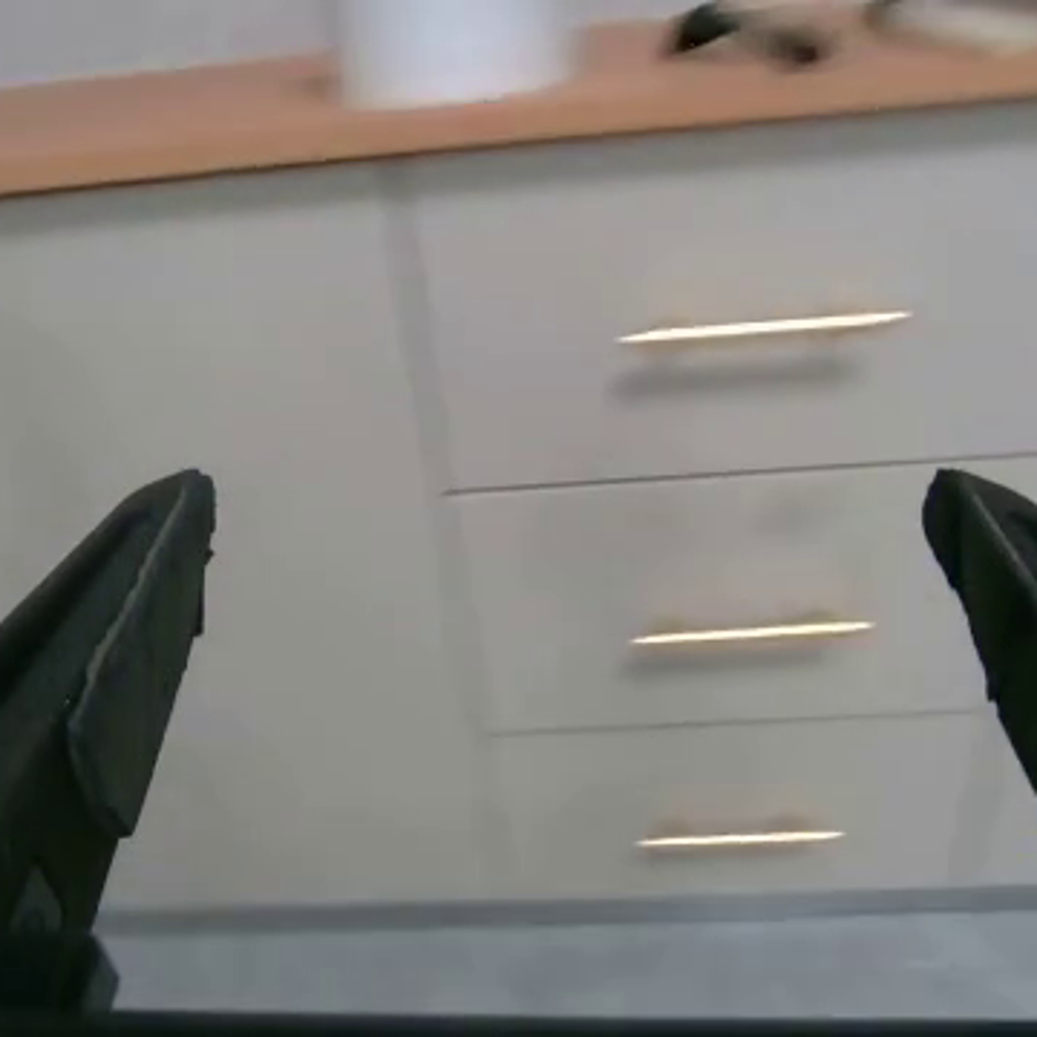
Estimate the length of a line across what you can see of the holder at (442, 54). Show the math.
True span ~ 13.4 cm
Endpoints: (338, 54), (571, 54)
Span in the image = 571 - 338 = 233 px
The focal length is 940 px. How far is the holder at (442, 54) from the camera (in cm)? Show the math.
Distance = focal length * true span / span in the image = 940 * 13.4 / 233 = 54.1 cm
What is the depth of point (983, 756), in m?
0.773
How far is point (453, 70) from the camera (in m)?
0.505
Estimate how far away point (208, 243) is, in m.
0.550
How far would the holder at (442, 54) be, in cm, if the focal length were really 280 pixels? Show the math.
Distance = focal length * true span / span in the image = 280 * 13.4 / 233 = 16.1 cm
